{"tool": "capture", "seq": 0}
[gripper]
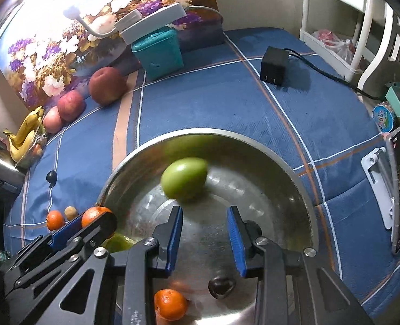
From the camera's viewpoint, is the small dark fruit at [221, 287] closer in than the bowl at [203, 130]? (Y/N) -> Y
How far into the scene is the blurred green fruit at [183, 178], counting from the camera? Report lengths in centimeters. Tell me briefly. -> It's about 15.2 cm away.
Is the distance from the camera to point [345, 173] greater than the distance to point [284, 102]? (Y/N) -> N
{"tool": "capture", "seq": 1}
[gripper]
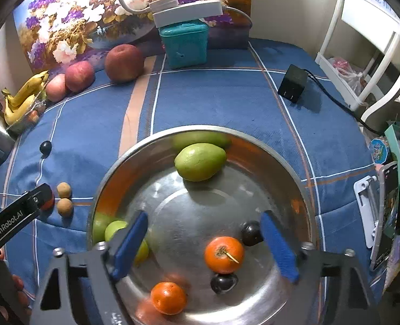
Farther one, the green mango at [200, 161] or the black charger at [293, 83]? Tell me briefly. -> The black charger is deeper.
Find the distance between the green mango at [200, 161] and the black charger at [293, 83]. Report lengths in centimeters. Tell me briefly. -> approx 19.4 cm
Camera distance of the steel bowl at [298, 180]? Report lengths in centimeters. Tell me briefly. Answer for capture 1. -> It's 14.8 cm away.
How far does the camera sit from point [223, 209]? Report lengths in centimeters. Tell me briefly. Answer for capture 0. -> 16.7 cm or so.
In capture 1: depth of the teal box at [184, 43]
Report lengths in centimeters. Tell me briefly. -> 22.8 cm.
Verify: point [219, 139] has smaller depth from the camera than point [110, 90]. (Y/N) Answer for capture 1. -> Y
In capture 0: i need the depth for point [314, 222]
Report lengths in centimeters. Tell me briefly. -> 11.1 cm from the camera.
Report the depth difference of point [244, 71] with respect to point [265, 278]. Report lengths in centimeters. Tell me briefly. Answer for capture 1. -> Close to 13.2 cm.
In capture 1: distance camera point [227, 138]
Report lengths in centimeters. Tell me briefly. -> That's 17.5 cm.
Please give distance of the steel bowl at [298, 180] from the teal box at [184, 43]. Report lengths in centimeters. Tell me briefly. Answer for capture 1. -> I get 26.8 cm.
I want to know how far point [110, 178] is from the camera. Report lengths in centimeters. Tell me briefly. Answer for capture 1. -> Around 15.9 cm.
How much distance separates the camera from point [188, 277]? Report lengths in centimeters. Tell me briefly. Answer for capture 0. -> About 14.3 cm from the camera.
